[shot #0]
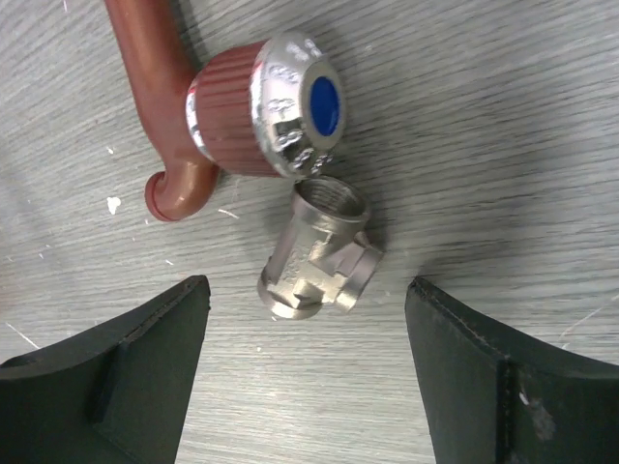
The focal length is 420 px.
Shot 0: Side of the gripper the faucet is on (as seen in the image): left
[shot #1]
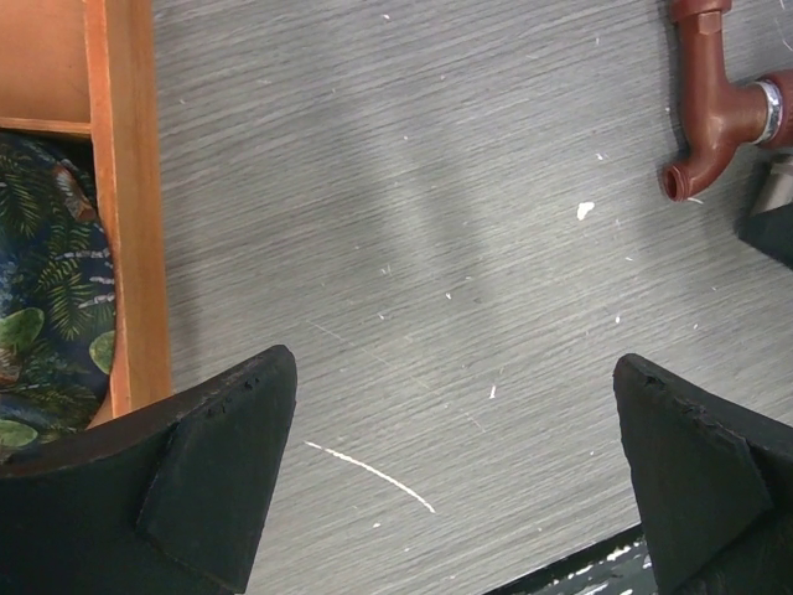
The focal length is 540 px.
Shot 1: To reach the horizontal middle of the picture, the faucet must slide left.
